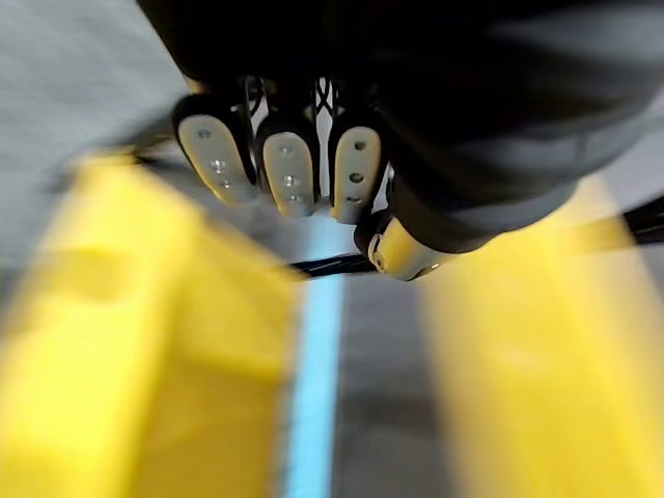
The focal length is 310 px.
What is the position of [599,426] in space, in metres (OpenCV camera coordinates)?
(0.134, 0.090, 0.163)

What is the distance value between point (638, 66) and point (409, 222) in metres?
0.05

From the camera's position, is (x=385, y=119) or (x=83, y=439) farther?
(x=83, y=439)

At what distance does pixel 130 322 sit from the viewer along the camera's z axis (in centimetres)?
15.7

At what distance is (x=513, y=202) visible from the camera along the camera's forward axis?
62mm

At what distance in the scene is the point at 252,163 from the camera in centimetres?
10.5

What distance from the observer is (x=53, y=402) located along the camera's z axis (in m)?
0.12

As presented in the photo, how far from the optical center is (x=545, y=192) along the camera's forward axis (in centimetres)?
6.0

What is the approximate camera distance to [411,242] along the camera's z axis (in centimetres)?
9.0

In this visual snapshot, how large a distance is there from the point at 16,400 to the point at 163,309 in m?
0.07

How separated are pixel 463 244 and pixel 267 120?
6.3 centimetres

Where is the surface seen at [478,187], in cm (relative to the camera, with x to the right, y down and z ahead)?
(2.6, -1.3, 5.9)

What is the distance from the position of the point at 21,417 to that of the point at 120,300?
0.06 metres

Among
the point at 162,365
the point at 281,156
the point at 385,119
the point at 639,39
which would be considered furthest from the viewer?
the point at 162,365

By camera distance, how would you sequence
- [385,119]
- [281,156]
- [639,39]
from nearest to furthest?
[639,39], [385,119], [281,156]

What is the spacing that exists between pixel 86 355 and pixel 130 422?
38 mm

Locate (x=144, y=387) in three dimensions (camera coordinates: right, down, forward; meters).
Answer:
(-0.101, 0.067, 0.157)

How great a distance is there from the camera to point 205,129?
0.09 meters

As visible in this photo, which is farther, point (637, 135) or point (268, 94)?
point (268, 94)

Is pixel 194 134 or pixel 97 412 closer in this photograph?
pixel 194 134

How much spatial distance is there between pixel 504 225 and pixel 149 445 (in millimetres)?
186

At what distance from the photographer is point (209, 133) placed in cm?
8.6

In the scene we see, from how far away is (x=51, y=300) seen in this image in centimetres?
13.0
